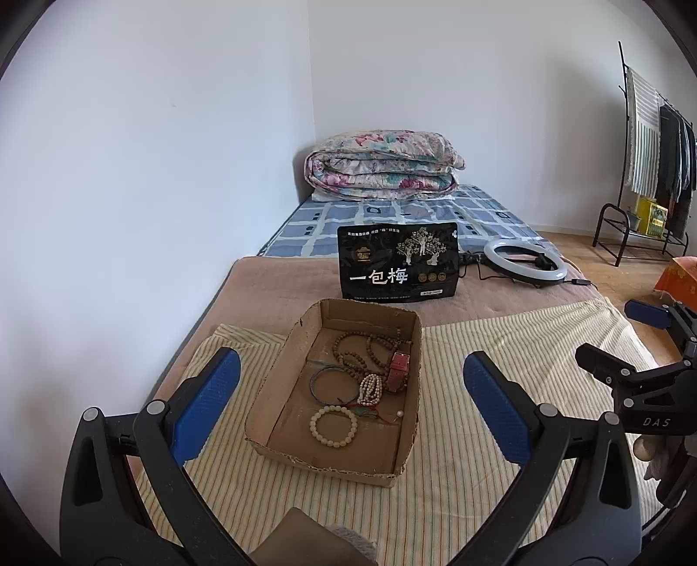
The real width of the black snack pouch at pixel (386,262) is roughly 152 millimetres.
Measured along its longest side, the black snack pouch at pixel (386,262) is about 234 millimetres.
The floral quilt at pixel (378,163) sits 1146 millimetres from the camera.
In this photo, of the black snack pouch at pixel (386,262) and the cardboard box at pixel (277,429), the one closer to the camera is the cardboard box.
